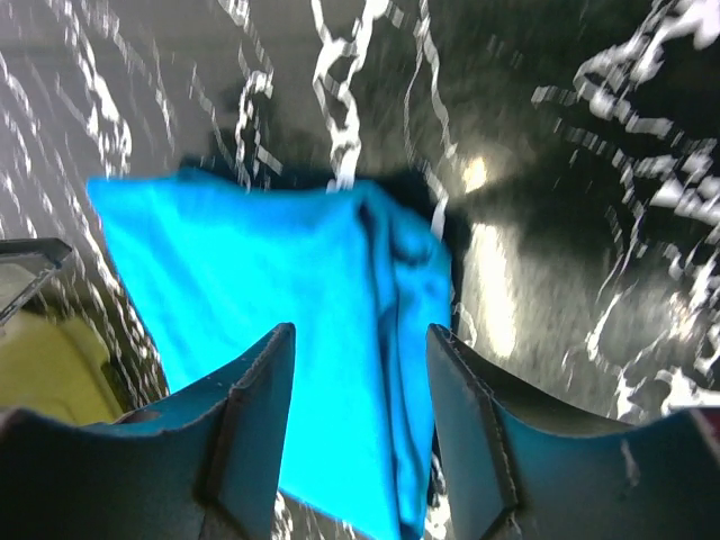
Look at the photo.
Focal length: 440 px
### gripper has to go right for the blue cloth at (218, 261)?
No

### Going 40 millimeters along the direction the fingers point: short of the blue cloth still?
Yes

